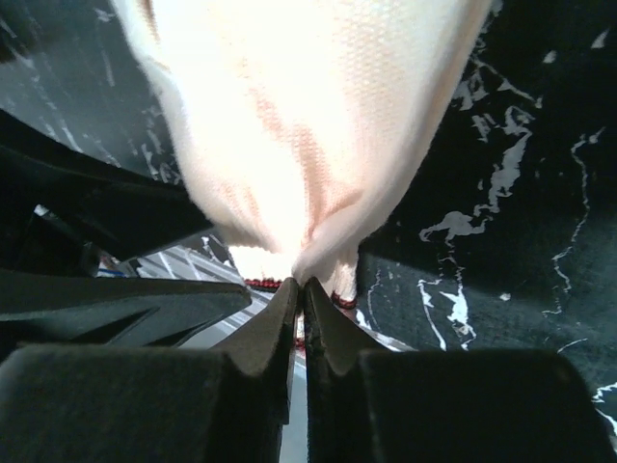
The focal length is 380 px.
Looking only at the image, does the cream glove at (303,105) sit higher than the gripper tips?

Yes.

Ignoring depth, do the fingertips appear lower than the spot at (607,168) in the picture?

Yes.

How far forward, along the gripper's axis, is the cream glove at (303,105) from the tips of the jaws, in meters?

That'd be 0.014 m.

